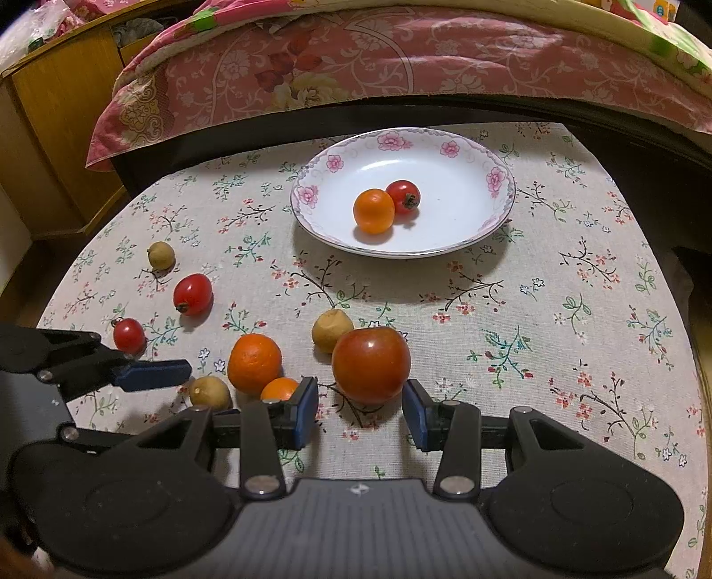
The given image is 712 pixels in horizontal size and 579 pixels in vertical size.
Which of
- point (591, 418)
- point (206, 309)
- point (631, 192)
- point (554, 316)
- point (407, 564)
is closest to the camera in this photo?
point (407, 564)

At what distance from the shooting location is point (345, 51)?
278 mm

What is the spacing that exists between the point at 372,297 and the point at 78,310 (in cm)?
31.8

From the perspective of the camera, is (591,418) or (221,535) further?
(591,418)

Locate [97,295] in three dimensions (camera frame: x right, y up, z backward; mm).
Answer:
(-279, 15, -274)

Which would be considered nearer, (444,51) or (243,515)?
(243,515)

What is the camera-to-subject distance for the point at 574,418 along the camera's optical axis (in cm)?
15.9

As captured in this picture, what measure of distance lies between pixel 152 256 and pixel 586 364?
0.360 m

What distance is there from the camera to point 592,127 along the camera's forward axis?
0.900 ft

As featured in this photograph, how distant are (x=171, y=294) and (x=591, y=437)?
33.5cm

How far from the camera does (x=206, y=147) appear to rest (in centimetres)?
37.9

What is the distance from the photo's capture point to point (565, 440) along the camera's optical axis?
0.223 ft

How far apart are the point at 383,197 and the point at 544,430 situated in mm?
200

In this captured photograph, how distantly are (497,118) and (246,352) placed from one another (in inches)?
13.39

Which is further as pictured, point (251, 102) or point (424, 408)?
point (251, 102)

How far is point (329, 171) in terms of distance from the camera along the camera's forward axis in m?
0.296

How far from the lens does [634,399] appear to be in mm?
154

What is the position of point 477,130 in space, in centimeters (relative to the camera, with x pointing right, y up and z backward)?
(13.0, 19.7, -31.0)

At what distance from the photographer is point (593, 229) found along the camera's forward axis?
23.5 cm

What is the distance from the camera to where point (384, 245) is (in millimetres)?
247

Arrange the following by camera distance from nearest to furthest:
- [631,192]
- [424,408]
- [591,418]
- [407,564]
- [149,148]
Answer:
[407,564], [424,408], [591,418], [631,192], [149,148]

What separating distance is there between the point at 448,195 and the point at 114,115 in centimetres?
48.2

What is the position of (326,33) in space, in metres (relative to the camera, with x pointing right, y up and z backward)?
(-0.035, 0.298, -0.265)
